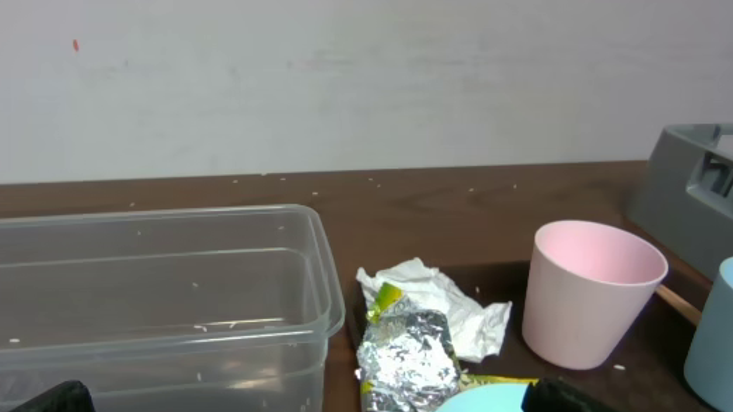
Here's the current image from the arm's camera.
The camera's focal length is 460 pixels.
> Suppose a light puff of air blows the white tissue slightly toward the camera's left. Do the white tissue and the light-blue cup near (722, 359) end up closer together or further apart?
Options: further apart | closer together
further apart
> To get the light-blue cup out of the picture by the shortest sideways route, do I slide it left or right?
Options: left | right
right
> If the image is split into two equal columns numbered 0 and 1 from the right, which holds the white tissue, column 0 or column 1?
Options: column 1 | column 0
column 0
